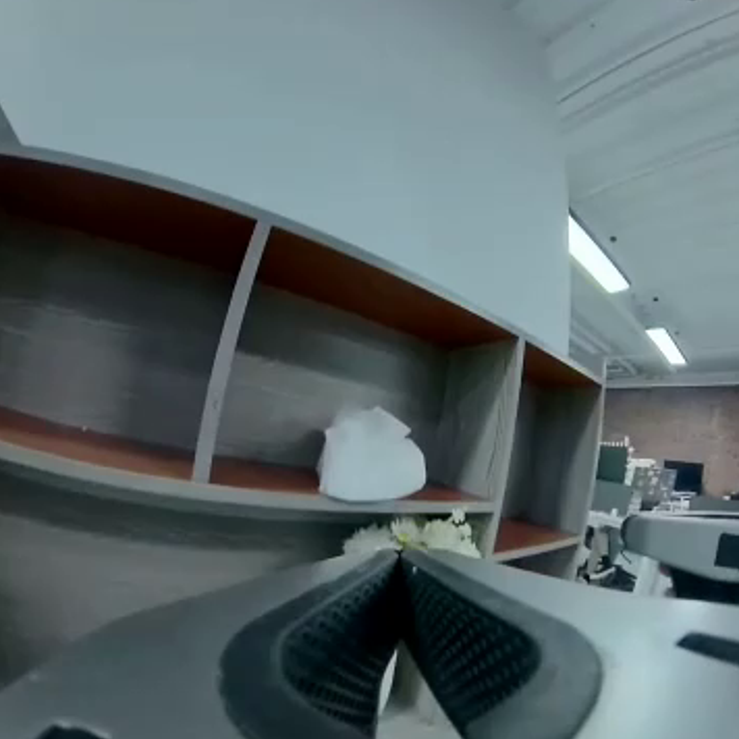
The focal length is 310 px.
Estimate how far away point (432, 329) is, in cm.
39.4
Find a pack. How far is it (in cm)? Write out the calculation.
Location: (374, 455)
Edge pixels: (366, 410), (374, 501)
Size in the image = √((374 - 366)² + (501 - 410)²) = 91 px
Actual size ≈ 8.0 cm
Depth = focal length · actual size / size in the image = 310 · 8.0 / 91 = 27.3 cm
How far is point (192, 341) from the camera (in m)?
0.294
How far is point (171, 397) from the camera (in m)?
0.283
